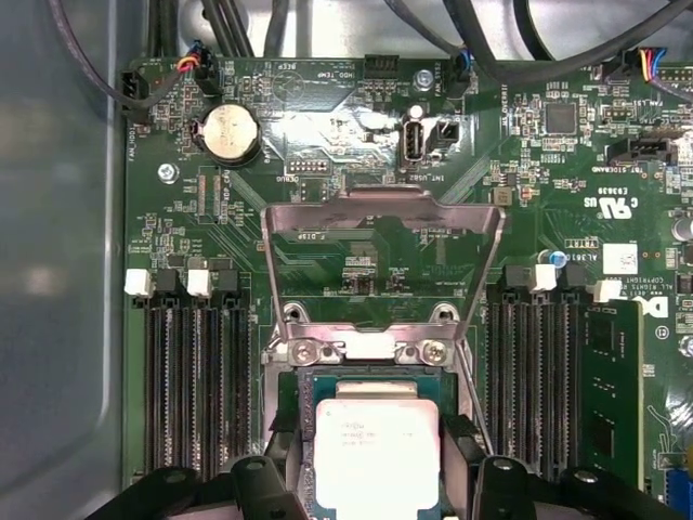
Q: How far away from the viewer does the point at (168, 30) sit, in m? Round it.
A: 0.18 m
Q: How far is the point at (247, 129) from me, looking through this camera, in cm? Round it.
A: 15 cm
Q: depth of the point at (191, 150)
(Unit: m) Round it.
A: 0.16 m
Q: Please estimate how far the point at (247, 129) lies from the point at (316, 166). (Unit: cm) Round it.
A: 3 cm
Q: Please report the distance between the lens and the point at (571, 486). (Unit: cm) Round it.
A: 10 cm
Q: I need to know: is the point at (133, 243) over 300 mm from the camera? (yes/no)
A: no
